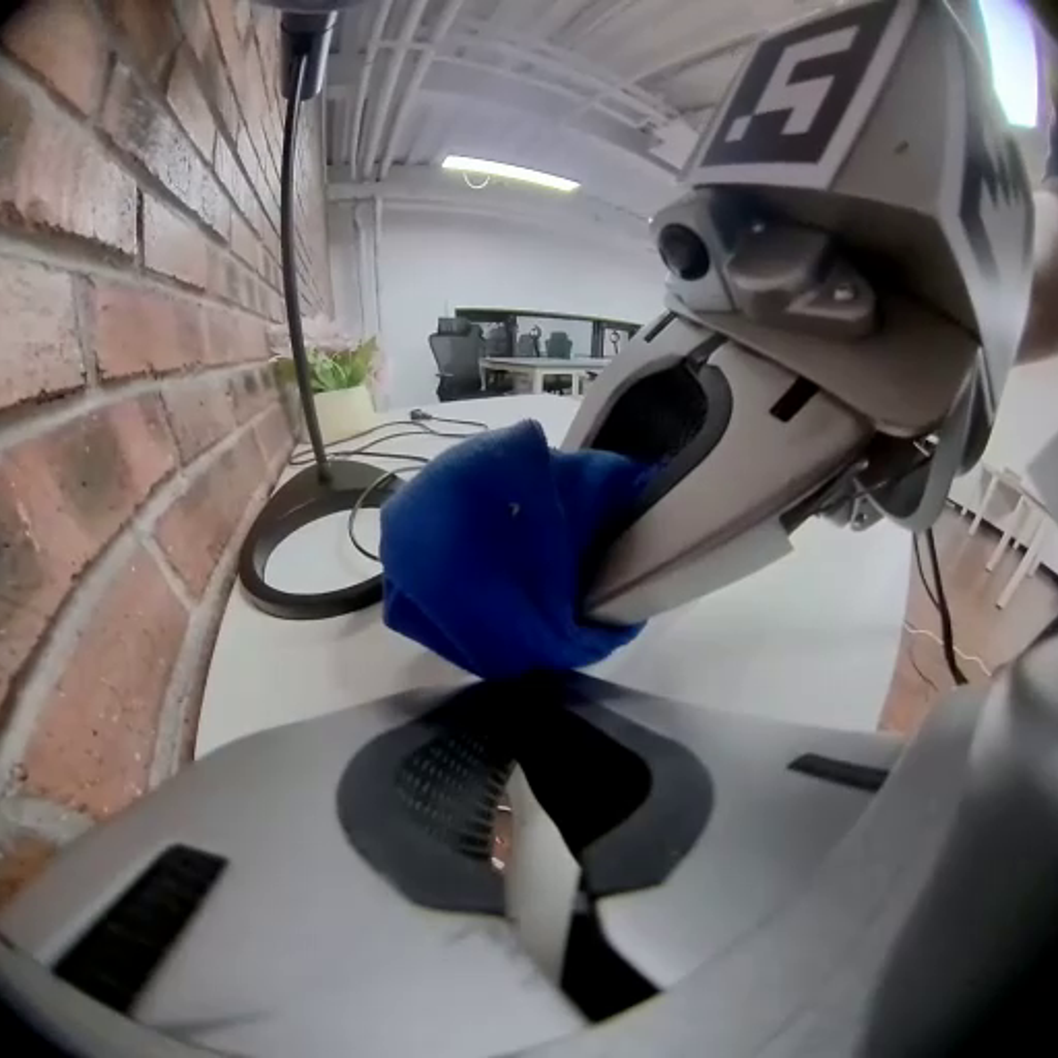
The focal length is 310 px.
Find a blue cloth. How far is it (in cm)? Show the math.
Position in the image: (484, 538)
Edges: (514, 426), (514, 674)
Size in the image = 674 − 426 = 248 px
Real size ≈ 6.7 cm
Distance from the camera = focal length × real size / size in the image = 310 × 6.7 / 248 = 8.4 cm
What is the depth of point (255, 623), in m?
0.141
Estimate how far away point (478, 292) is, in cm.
313.6
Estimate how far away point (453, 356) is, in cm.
267.2
